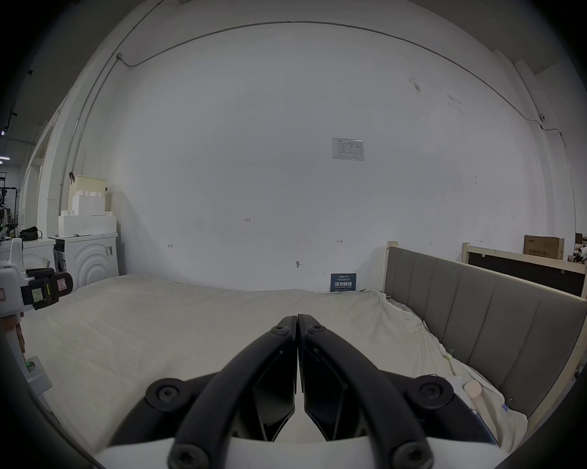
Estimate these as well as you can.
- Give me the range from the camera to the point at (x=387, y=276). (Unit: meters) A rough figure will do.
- 1.03 meters.
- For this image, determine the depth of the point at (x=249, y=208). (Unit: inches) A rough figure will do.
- 47 inches.
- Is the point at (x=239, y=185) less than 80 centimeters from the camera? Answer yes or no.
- No.
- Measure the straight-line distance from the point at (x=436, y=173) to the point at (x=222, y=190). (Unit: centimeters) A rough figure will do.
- 162 centimeters.
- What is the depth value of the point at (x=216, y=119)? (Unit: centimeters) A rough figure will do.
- 117 centimeters.
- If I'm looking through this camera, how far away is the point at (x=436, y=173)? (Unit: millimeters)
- 1113 millimeters.
